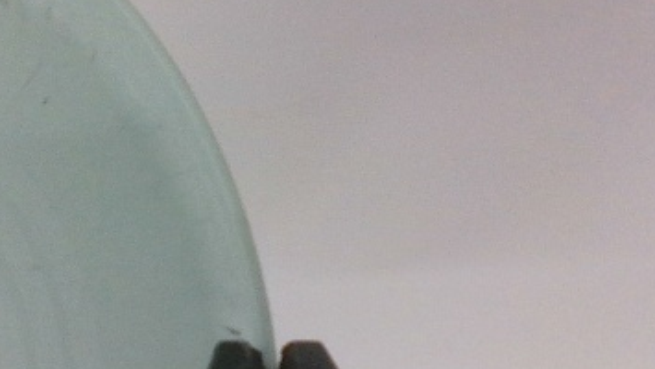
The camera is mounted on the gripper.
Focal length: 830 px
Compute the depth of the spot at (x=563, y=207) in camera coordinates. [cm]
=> Roughly 30.3 centimetres.
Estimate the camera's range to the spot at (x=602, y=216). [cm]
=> Around 30.0 centimetres.
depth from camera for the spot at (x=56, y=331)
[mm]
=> Approximately 147 millimetres.
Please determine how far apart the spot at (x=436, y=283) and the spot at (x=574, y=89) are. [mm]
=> approx 87 millimetres
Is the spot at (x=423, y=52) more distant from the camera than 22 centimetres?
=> yes
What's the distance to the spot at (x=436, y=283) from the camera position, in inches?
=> It's about 11.7 inches away.
